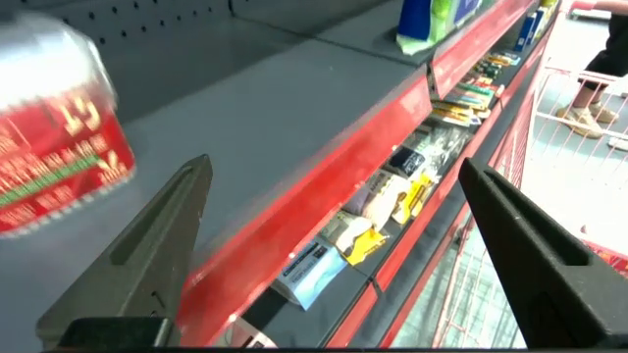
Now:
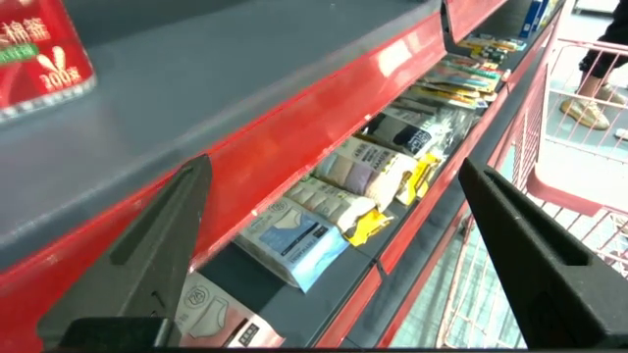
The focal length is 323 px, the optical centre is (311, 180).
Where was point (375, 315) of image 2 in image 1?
[372, 324]
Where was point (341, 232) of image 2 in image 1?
[340, 252]
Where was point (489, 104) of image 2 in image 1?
[482, 121]
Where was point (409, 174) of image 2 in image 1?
[404, 194]
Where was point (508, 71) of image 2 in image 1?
[502, 86]
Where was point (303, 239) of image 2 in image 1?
[304, 260]
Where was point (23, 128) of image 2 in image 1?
[83, 215]
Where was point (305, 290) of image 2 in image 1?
[306, 307]
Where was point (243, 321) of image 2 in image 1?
[249, 338]
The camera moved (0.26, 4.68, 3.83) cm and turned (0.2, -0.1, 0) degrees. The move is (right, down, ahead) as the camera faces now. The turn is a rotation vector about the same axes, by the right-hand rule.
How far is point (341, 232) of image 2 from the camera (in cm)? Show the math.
Match in image 1: (340, 252)
Lens distortion: small
With the camera's turn undone = (340, 252) rotated by (-0.2, 0.1, 0) degrees = (341, 253)
Disparity in y = 253 - 232 = 21 px
Pixels from centre = 253 - 180 = 73 px
Depth = (focal length · move down - pixels from centre · move ahead) / disparity = (323 · 4.68 - 73 · 3.83) / 21 = (1511.64 - 279.59) / 21 = 1232.05 / 21 = 58.7 cm
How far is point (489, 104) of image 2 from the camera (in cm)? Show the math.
Match in image 1: (482, 121)
Lens distortion: small
With the camera's turn undone = (482, 121) rotated by (-0.2, 0.1, 0) degrees = (483, 122)
Disparity in y = 122 - 104 = 18 px
Pixels from centre = 122 - 180 = -58 px
Depth = (focal length · move down - pixels from centre · move ahead) / disparity = (323 · 4.68 - (-58) · 3.83) / 18 = (1511.64 - (-222.14)) / 18 = 1733.78 / 18 = 96.3 cm
